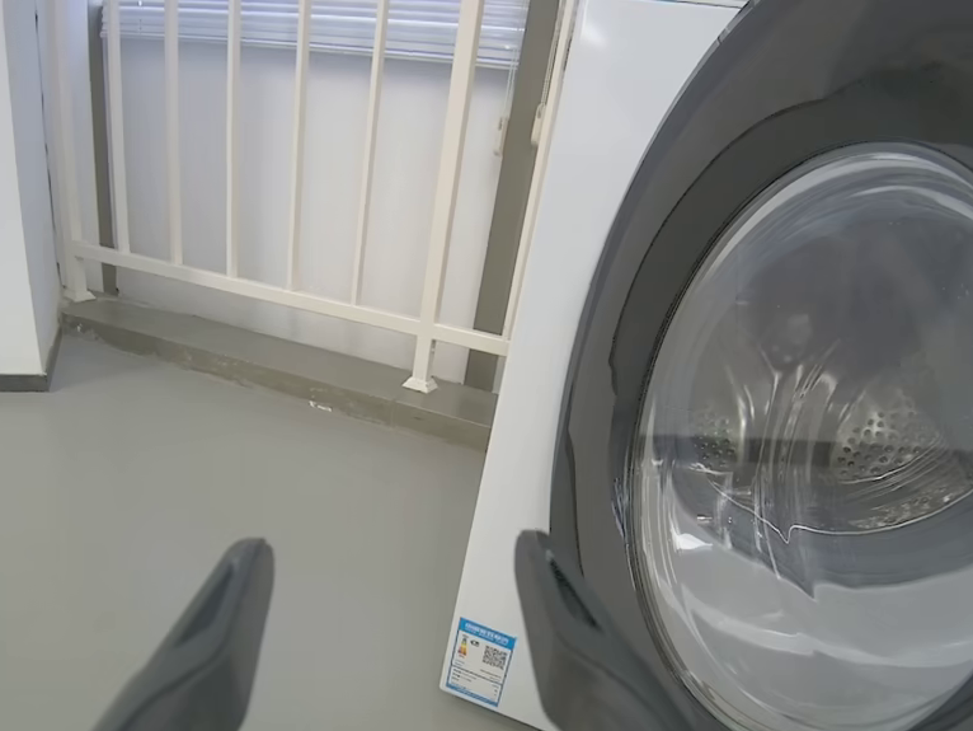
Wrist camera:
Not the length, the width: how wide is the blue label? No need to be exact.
7 cm

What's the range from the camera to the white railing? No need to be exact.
132 cm

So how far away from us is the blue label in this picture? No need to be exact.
67 cm

